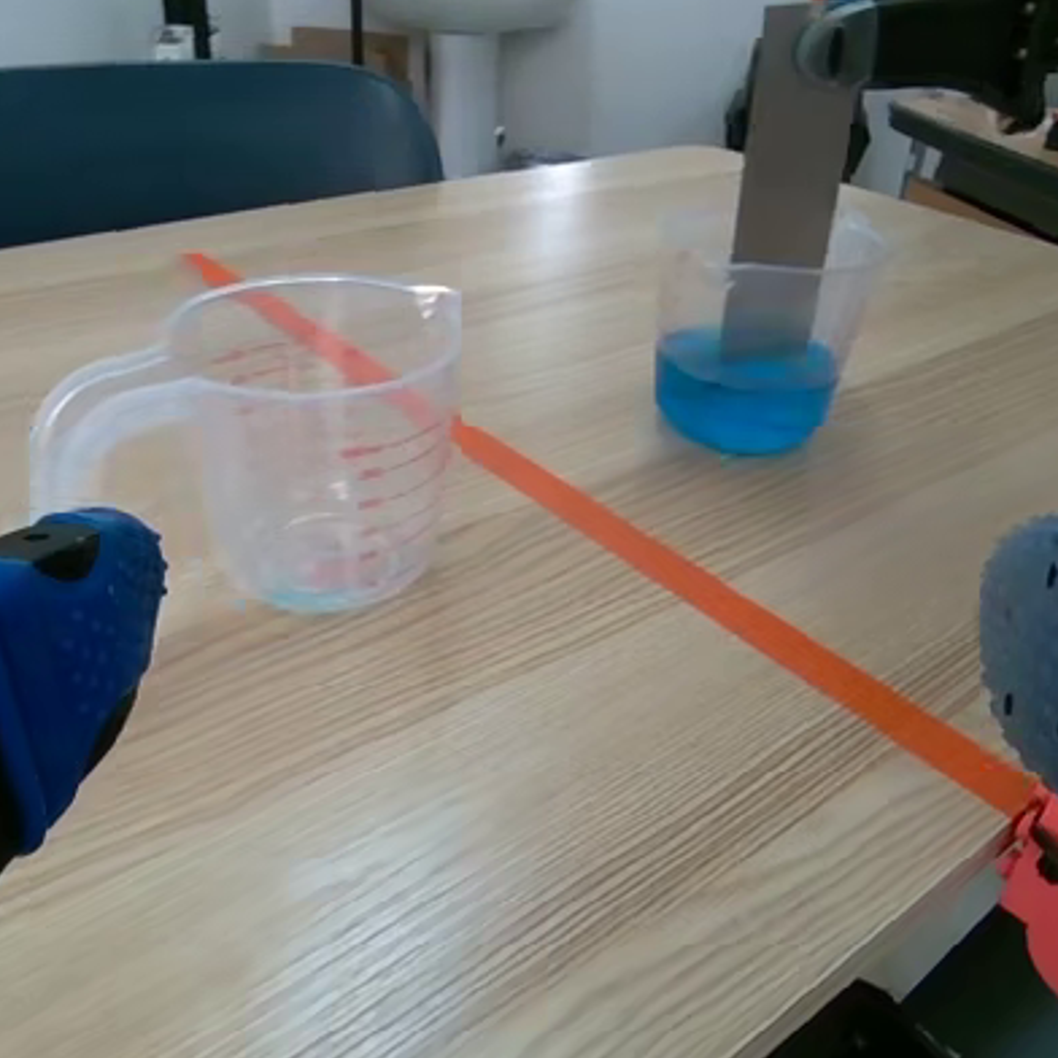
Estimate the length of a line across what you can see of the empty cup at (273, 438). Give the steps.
Real size ~ 11.9 cm
Endpoints: (37, 420), (449, 453)
Size in pixels = sqrt((449 - 37)**2 + (453 - 420)**2) = 413 px
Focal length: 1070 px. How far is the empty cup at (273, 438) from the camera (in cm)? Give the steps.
Distance from the camera = focal length * real size / size in pixels = 1070 * 11.9 / 413 = 30.8 cm
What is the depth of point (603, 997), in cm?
23.8
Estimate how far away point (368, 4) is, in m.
2.330
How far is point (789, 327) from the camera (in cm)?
41.5
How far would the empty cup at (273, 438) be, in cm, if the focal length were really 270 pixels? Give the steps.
Distance from the camera = focal length * real size / size in pixels = 270 * 11.9 / 413 = 7.8 cm
